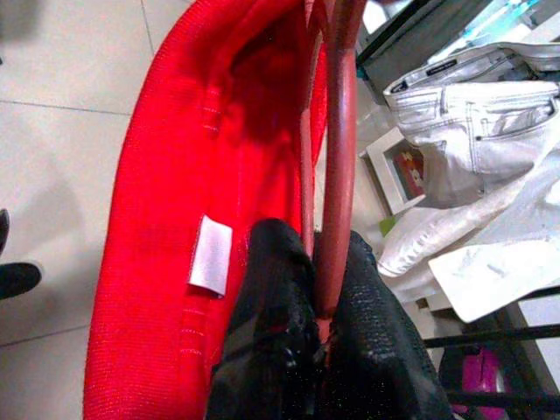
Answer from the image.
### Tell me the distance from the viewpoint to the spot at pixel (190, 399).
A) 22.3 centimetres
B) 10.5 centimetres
B

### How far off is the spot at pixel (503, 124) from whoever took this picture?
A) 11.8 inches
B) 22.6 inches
B

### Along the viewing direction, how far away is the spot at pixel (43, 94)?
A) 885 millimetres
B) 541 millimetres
A

